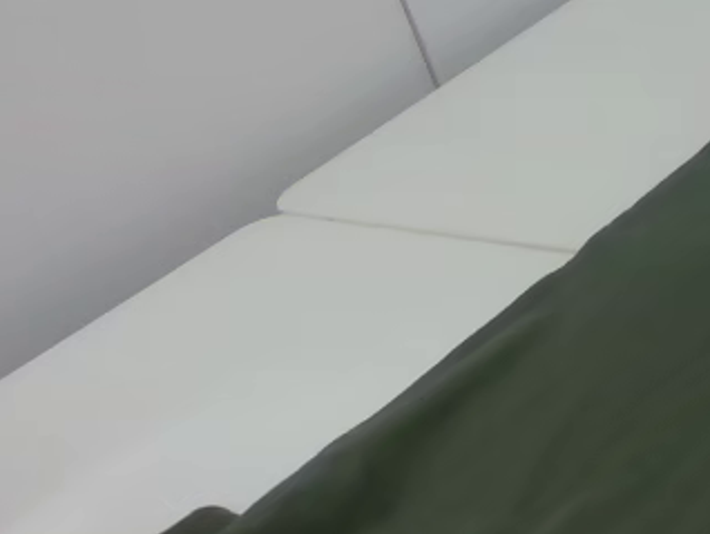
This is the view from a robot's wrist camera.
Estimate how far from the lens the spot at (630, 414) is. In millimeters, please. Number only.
478

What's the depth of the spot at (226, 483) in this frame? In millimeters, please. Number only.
567

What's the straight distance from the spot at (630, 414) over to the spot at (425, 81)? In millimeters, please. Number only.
549

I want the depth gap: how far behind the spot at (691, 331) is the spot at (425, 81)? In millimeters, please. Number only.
480

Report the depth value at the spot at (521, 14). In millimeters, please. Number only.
1016

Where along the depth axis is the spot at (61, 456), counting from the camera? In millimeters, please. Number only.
665

